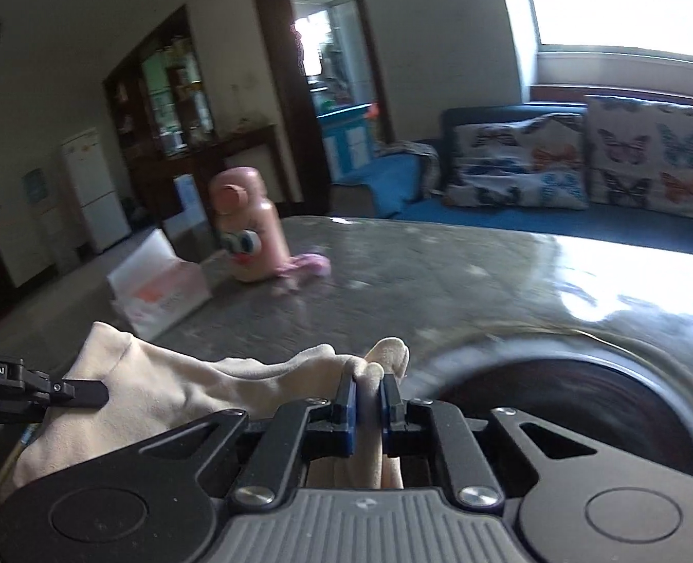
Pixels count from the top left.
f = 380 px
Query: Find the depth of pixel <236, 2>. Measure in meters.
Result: 2.20 metres.
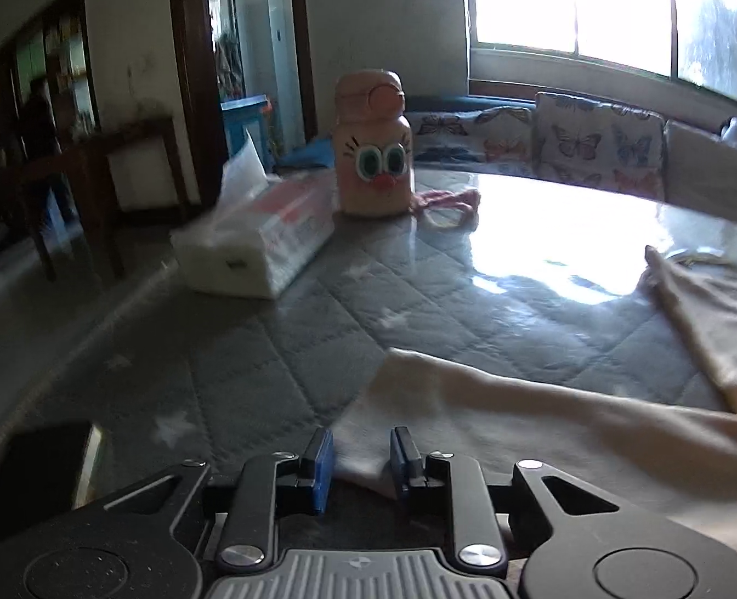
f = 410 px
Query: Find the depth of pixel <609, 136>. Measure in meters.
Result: 1.43 metres.
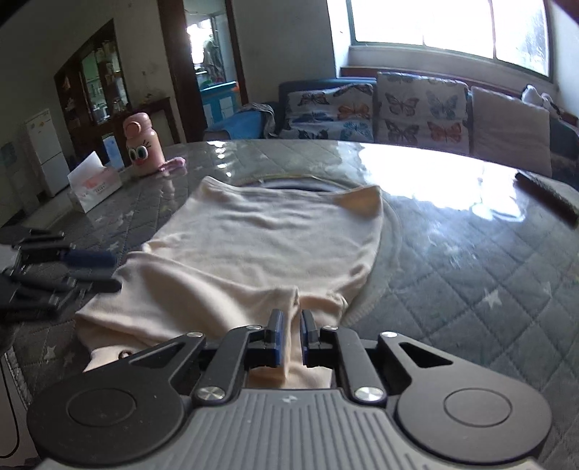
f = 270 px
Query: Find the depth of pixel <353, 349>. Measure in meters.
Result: 0.08 metres.
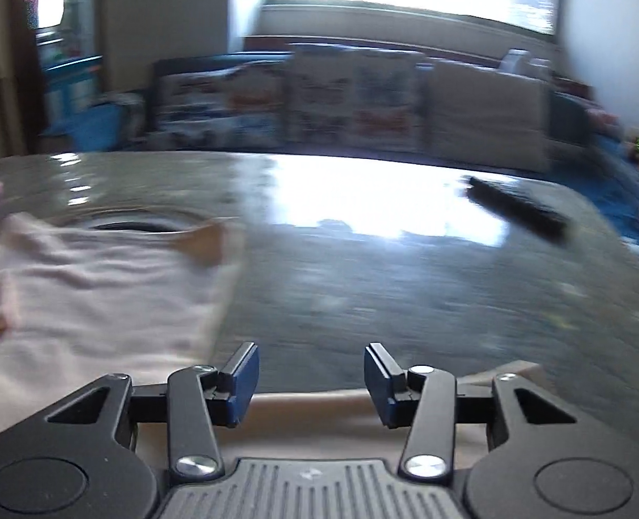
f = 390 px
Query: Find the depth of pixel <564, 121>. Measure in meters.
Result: 1.59 metres.
